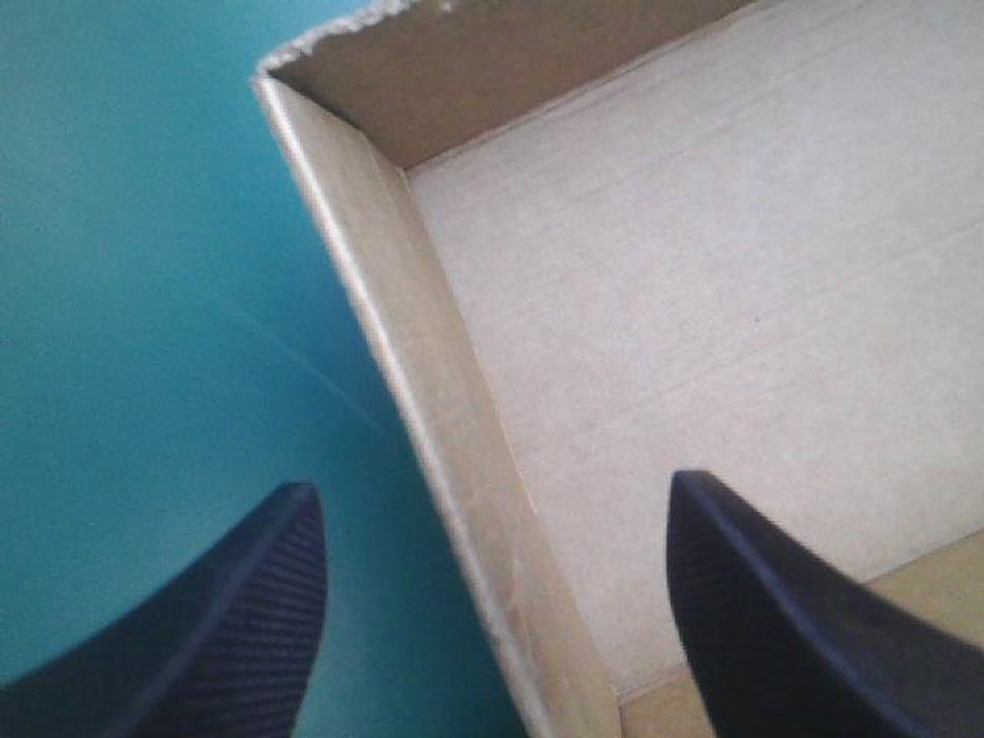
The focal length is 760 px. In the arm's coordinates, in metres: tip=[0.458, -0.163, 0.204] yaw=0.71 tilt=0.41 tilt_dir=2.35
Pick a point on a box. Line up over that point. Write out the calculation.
Box: at (643, 239)
Where the gripper would land: (503, 449)
Gap right in the image ≈ 0.047 m
Gap up in the image ≈ 0.065 m
Image right, in the arm's axes = (cos(yaw), sin(yaw)) = (cos(0.71), sin(0.71)) = (0.758, 0.652)
Image up, in the arm's axes = (-sin(yaw), cos(yaw)) = (-0.652, 0.758)
Move = gap right × image right + gap up × image up = 0.047 × (0.758, 0.652) + 0.065 × (-0.652, 0.758) = (-0.007, 0.080) m
Goal = tip + move = (0.458, -0.163) + (-0.007, 0.080) = (0.451, -0.083) m
Length of the move = √((-0.007)² + 0.080²) = 0.080 m
Lined up before the move (within 0.02 m)? 0.080 ≥ 0.02, so no
